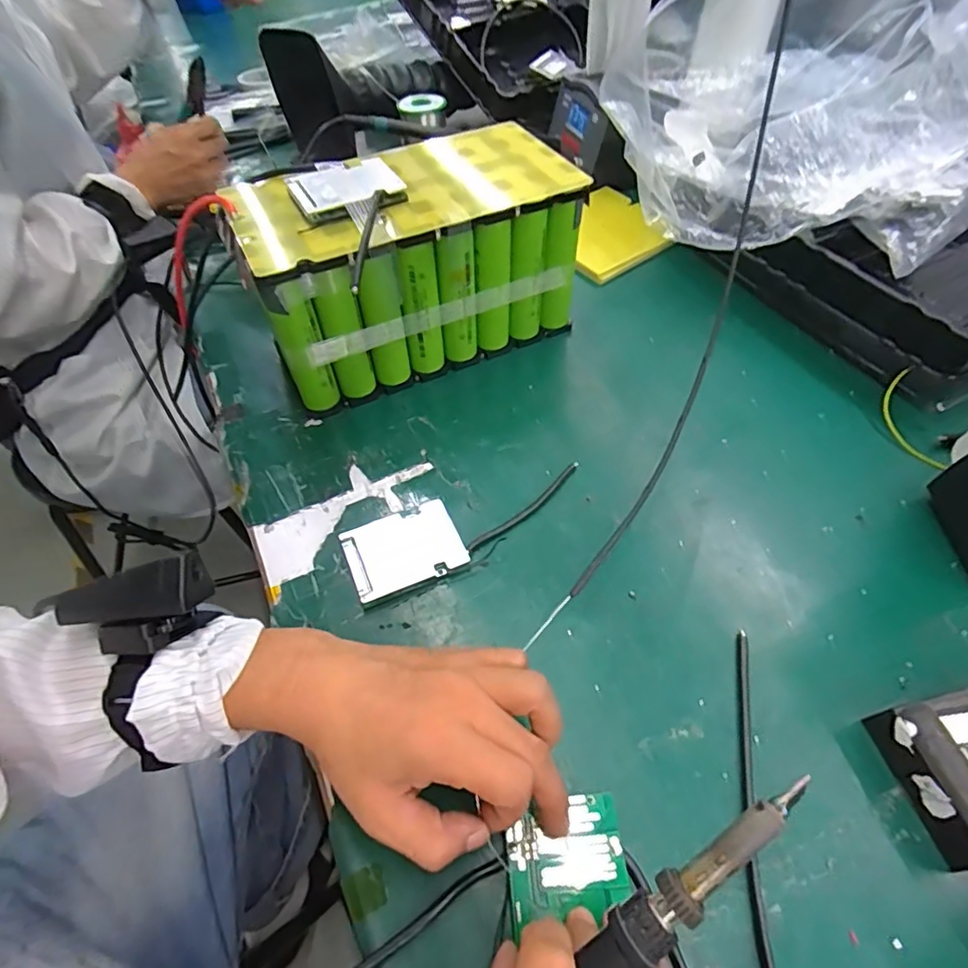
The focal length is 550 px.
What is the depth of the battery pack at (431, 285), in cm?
50.3
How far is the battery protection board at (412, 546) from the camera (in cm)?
40.6
